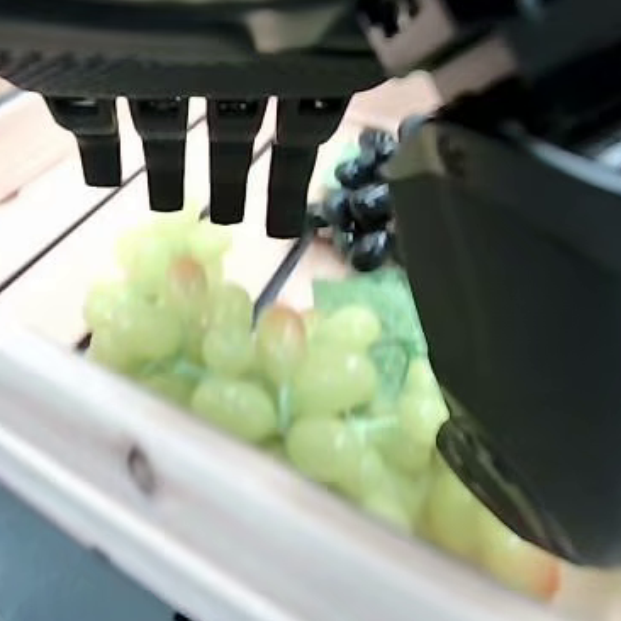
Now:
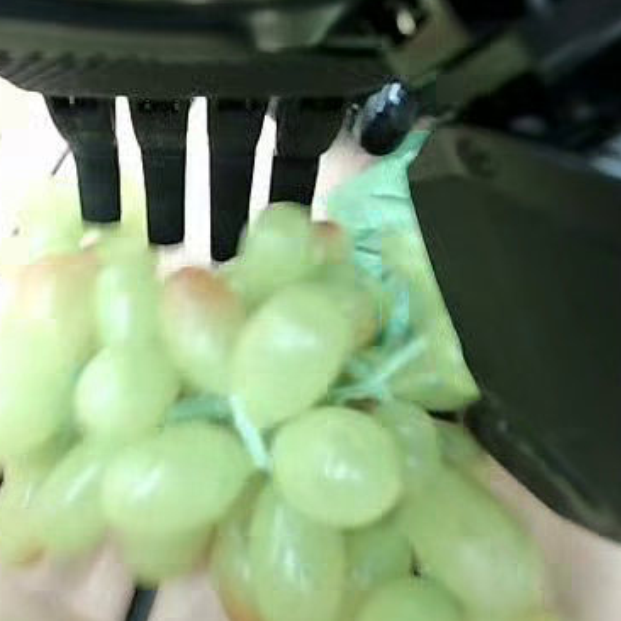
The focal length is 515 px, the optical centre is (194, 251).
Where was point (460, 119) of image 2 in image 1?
on the gripper
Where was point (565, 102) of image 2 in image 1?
on the gripper
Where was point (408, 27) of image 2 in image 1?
on the gripper
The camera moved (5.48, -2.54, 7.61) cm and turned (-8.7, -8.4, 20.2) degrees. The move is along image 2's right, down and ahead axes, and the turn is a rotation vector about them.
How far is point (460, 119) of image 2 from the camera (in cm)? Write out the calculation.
Match in image 1: it moves with the camera, so can't triangulate
Estimated depth ≈ 6.0 cm
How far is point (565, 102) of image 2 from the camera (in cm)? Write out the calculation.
Match in image 1: it moves with the camera, so can't triangulate
Estimated depth ≈ 5.4 cm
